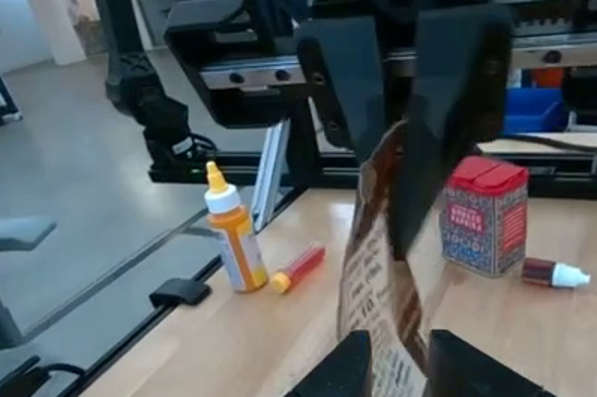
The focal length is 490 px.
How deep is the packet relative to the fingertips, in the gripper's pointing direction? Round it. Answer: ~3 centimetres
